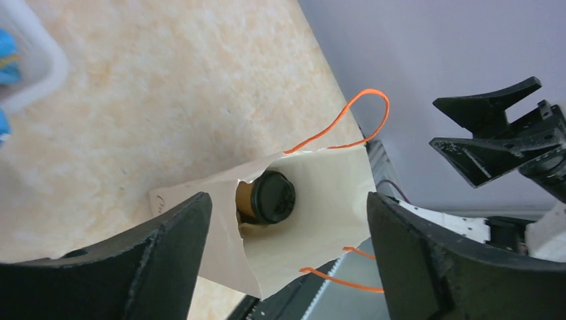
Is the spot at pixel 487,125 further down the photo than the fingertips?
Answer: No.
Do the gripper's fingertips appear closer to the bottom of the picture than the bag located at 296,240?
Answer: No.
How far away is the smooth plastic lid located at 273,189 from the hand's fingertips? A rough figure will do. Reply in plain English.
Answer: Distance from the fingertips to the smooth plastic lid located at 273,189: 32 cm.
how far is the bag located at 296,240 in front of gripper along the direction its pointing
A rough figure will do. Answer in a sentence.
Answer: To be level with the bag located at 296,240, the gripper must still advance 10 cm.
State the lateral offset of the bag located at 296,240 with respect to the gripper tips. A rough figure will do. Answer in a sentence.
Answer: In the left-right direction, the bag located at 296,240 is displaced from the claw by 1 cm to the right.
